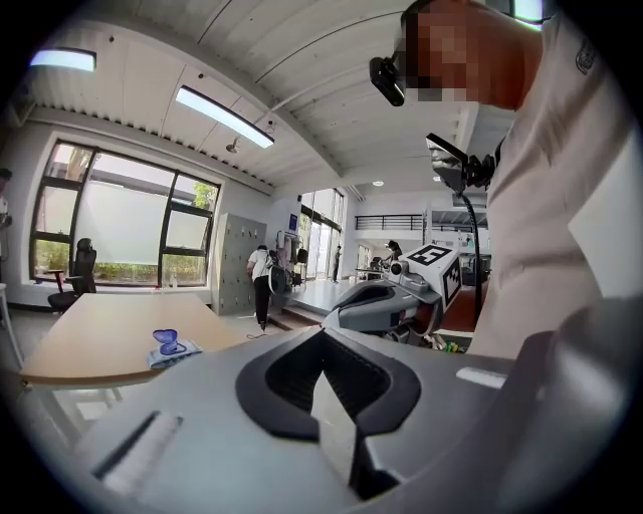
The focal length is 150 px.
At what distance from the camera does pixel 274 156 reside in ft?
7.859

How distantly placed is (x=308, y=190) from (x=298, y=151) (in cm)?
89.8

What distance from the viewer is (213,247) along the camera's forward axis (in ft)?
8.788

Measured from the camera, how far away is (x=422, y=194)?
5.876 meters

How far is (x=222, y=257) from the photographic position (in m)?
2.453

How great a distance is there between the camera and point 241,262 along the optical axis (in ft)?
9.104

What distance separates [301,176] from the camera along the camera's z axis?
10.128ft

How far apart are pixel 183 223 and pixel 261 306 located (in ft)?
7.589

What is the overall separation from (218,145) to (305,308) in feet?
11.418

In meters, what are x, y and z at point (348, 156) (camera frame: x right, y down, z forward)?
(0.440, -1.669, 2.245)

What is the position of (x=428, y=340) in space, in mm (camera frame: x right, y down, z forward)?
(1235, 990, 1402)

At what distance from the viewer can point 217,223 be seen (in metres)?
2.697

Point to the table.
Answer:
(90, 342)

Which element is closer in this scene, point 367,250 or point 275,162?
point 275,162

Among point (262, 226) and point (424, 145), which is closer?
point (424, 145)

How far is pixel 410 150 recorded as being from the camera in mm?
1829

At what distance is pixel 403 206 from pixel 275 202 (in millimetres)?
5520

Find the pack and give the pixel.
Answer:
(168, 348)

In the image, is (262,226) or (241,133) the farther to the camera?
(262,226)
